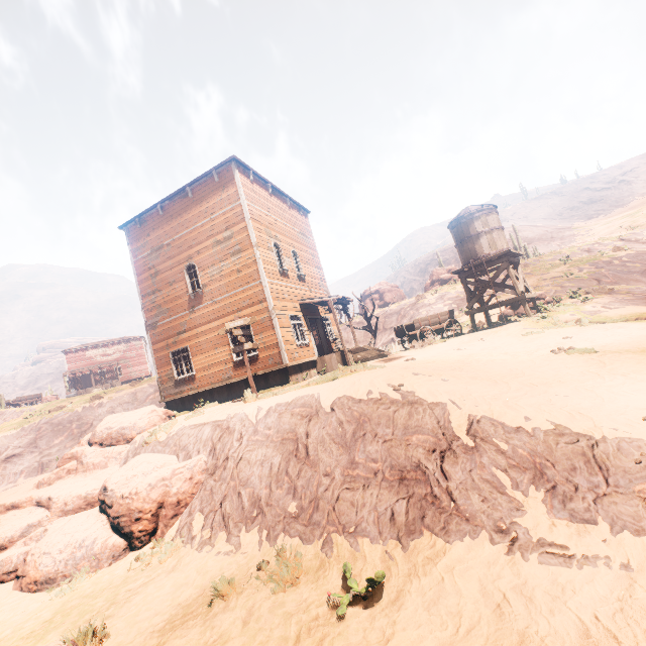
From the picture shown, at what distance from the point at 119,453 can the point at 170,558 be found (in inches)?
231

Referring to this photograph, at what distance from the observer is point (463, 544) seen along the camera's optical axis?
4.30 meters

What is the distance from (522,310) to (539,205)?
7221cm

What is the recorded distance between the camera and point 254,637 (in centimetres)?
399

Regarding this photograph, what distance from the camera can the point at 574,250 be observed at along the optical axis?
33094 millimetres

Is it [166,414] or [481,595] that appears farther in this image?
[166,414]

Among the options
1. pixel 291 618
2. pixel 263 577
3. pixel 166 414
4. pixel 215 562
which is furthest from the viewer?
pixel 166 414

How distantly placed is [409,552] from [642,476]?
10.2 ft

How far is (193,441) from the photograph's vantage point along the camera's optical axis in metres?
9.39

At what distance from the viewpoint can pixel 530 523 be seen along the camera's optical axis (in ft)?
13.8

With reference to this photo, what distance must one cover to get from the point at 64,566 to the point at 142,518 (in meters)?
1.71

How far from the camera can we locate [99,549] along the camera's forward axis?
7.23 metres

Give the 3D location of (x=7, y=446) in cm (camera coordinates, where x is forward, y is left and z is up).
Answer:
(2942, 2873, -1126)

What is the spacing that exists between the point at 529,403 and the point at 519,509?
2.16 metres

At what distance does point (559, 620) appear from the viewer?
10.4 feet

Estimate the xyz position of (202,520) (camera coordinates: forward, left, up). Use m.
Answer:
(7.17, 2.68, -4.38)

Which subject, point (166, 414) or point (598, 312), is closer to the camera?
point (166, 414)

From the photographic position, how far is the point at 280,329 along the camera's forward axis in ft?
48.5

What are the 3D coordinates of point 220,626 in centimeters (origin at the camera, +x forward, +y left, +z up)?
(439, 139, -412)

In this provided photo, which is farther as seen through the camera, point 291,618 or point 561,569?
point 291,618

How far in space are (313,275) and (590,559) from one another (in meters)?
18.2

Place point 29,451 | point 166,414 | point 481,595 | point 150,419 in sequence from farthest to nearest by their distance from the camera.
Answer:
point 29,451 → point 166,414 → point 150,419 → point 481,595

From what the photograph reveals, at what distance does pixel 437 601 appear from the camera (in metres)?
3.80
